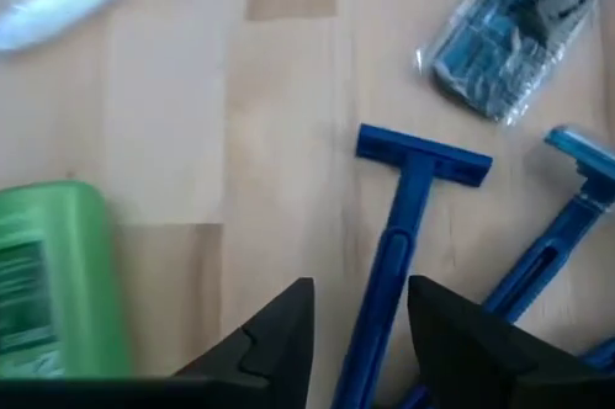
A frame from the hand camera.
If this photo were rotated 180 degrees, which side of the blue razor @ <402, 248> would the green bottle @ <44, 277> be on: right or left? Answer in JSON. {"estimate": "right"}
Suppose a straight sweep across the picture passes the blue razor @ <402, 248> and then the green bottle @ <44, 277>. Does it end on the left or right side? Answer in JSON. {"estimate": "left"}
